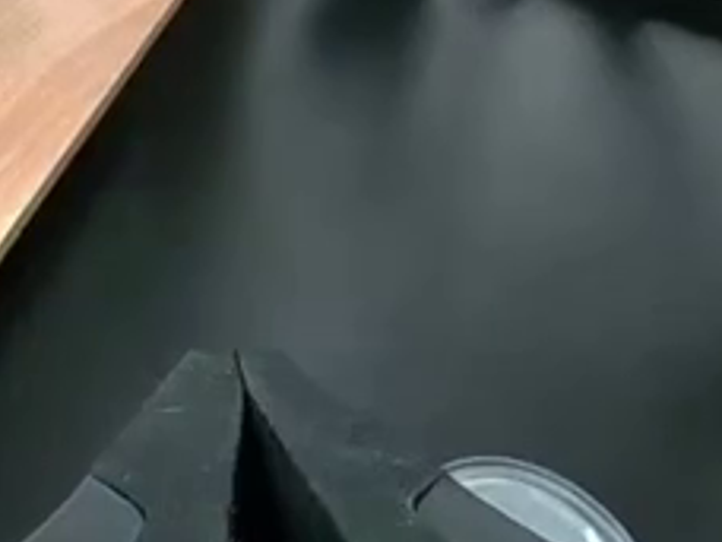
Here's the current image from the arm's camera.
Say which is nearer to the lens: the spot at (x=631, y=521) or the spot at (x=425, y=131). The spot at (x=631, y=521)
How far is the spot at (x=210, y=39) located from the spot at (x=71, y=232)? 15.7 cm
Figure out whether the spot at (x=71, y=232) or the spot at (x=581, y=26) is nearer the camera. The spot at (x=71, y=232)
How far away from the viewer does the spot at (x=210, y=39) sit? 52.5 cm
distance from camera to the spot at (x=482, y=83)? 56.3 cm
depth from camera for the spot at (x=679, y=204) 54.2 cm
